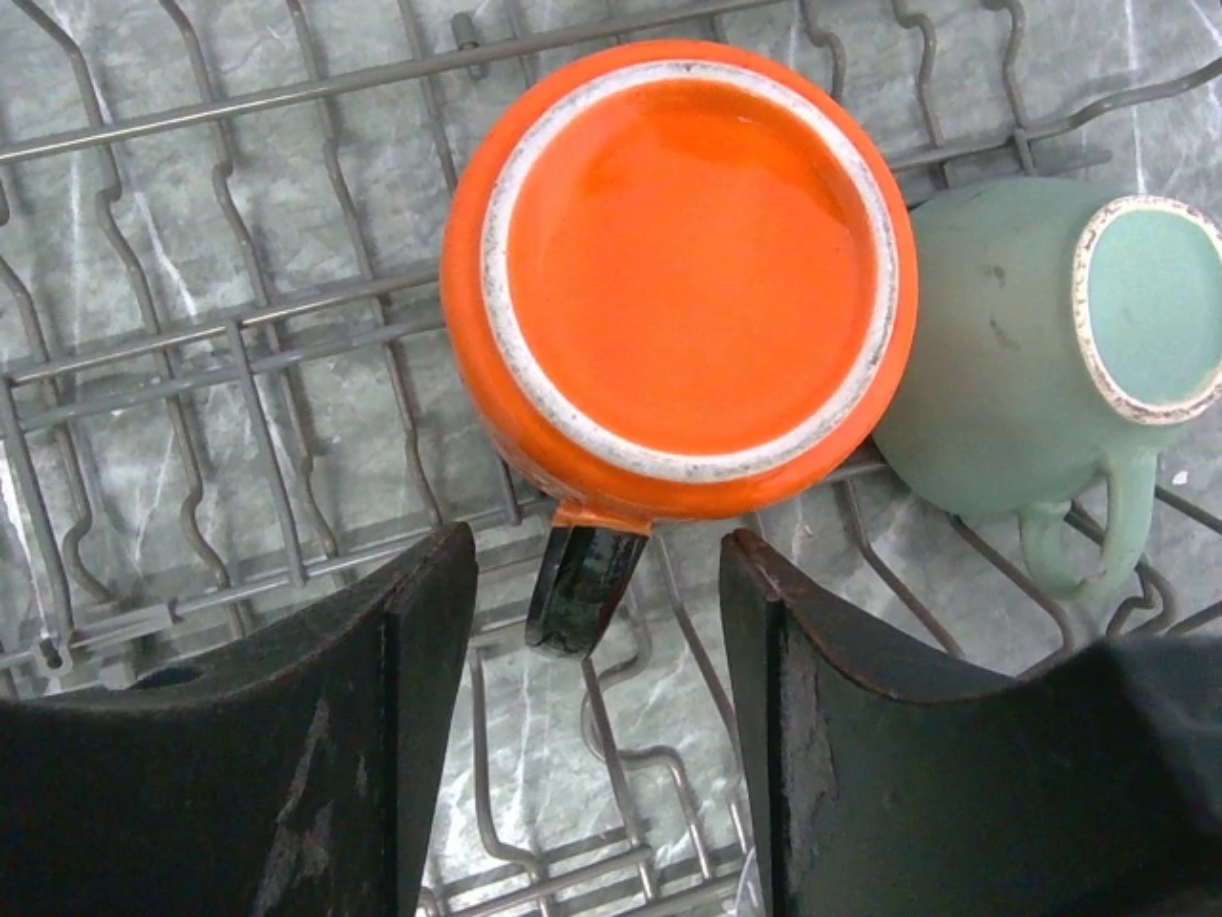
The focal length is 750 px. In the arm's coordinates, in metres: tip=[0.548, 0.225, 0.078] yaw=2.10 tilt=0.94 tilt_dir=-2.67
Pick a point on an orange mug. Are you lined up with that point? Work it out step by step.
Orange mug: pixel (680, 256)
Going straight down, the gripper lands at: (609, 537)
Offset right in the image ~ 0.010 m
Offset up in the image ~ 0.049 m
Image right, in the arm's axes = (cos(yaw), sin(yaw)) = (cos(2.10), sin(2.10)) = (-0.505, 0.863)
Image up, in the arm's axes = (-sin(yaw), cos(yaw)) = (-0.863, -0.505)
Move = offset right * image right + offset up * image up = 0.010 * (-0.505, 0.863) + 0.049 * (-0.863, -0.505) = (-0.047, -0.016) m
Goal = tip + move = (0.548, 0.225) + (-0.047, -0.016) = (0.501, 0.209) m
Length of the move = sqrt((-0.047)**2 + (-0.016)**2) = 0.050 m
Lined up (within 0.02 m)? 0.050 >= 0.02, so no
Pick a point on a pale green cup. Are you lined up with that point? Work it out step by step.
Pale green cup: pixel (1066, 348)
Going straight down, the gripper lands at: (609, 537)
Offset right in the image ~ 0.098 m
Offset up in the image ~ 0.040 m
Image right, in the arm's axes = (cos(yaw), sin(yaw)) = (cos(2.10), sin(2.10)) = (-0.505, 0.863)
Image up, in the arm's axes = (-sin(yaw), cos(yaw)) = (-0.863, -0.505)
Move = offset right * image right + offset up * image up = 0.098 * (-0.505, 0.863) + 0.040 * (-0.863, -0.505) = (-0.084, 0.064) m
Goal = tip + move = (0.548, 0.225) + (-0.084, 0.064) = (0.464, 0.289) m
Length of the move = sqrt((-0.084)**2 + 0.064**2) = 0.106 m
Lined up (within 0.02 m)? 0.106 >= 0.02, so no
